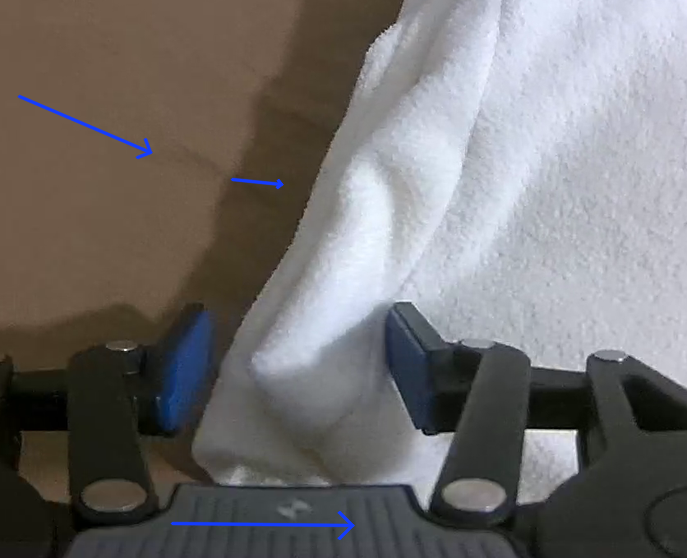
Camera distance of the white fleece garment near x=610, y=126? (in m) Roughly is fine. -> 0.15 m
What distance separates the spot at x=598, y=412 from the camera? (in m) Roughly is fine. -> 0.09 m
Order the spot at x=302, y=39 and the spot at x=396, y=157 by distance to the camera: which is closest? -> the spot at x=396, y=157
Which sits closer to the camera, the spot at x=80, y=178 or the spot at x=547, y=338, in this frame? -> the spot at x=547, y=338
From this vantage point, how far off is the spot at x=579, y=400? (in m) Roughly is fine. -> 0.10 m
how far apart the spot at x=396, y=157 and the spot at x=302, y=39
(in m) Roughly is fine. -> 0.12 m
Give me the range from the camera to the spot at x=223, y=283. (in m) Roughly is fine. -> 0.18 m
